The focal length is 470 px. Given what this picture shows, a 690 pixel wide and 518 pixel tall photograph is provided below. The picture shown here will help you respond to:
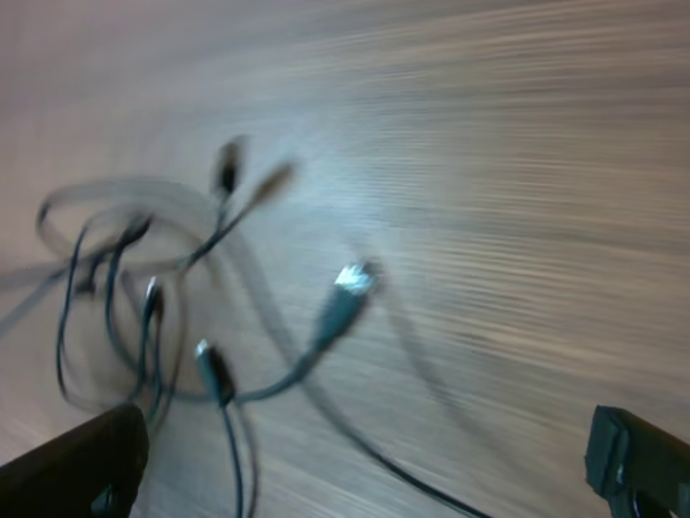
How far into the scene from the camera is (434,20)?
220mm

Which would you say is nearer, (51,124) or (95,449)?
(95,449)

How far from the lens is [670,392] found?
0.519 ft

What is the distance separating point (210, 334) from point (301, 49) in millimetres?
175

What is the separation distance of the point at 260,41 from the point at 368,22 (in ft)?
0.249

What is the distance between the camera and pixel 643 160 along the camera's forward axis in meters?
0.168

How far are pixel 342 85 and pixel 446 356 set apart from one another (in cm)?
14.9

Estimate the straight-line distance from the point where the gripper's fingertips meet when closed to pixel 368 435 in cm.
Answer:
13.9

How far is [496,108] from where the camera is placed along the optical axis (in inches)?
7.90

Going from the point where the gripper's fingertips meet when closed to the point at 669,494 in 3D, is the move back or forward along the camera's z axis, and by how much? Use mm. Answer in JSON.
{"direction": "back", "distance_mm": 25}

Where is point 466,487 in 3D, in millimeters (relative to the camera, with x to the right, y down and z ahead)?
(52, 98, 196)

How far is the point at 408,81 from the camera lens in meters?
0.226

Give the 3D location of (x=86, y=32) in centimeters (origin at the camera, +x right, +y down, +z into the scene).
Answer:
(-21.1, -18.6, 39.4)

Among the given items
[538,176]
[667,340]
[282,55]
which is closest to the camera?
[667,340]

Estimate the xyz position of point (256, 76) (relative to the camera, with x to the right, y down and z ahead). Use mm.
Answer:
(-52, -109, 283)

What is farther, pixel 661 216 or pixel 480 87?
pixel 480 87

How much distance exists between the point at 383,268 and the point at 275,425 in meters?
0.107

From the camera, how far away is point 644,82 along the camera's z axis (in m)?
0.169

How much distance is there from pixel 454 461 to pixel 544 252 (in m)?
0.098

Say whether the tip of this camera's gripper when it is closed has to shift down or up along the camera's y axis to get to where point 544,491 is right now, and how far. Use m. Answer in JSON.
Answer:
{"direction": "down", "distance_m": 0.058}

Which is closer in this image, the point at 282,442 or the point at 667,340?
the point at 667,340

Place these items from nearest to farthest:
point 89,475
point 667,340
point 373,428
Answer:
point 89,475, point 667,340, point 373,428

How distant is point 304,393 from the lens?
0.810 feet

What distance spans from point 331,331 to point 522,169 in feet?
0.397

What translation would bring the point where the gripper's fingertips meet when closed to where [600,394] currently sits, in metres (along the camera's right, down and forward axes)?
(0.091, 0.017, 0.076)

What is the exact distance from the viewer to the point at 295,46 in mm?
267

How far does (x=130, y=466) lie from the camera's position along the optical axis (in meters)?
0.090
